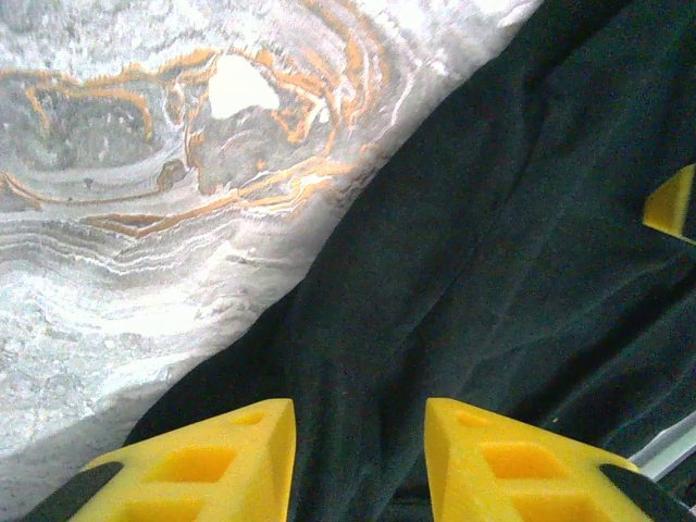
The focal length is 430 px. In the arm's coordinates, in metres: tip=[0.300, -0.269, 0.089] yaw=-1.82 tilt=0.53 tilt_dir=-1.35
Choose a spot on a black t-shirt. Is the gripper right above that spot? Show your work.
Black t-shirt: at (494, 276)
Spot straight below the gripper: (271, 324)
Error right in the picture: about 0.077 m
Error up in the picture: about 0.014 m
Picture right, in the arm's axes = (cos(yaw), sin(yaw)) = (cos(-1.82), sin(-1.82)) = (-0.247, -0.969)
Picture up, in the arm's axes = (-sin(yaw), cos(yaw)) = (0.969, -0.247)
Move = error right * picture right + error up * picture up = 0.077 * (-0.247, -0.969) + 0.014 * (0.969, -0.247) = (-0.005, -0.078) m
Target = tip + move = (0.300, -0.269) + (-0.005, -0.078) = (0.295, -0.347) m
Distance to move = sqrt((-0.005)^2 + (-0.078)^2) = 0.078 m
Lined up (within 0.02 m)? 0.078 >= 0.02, so no
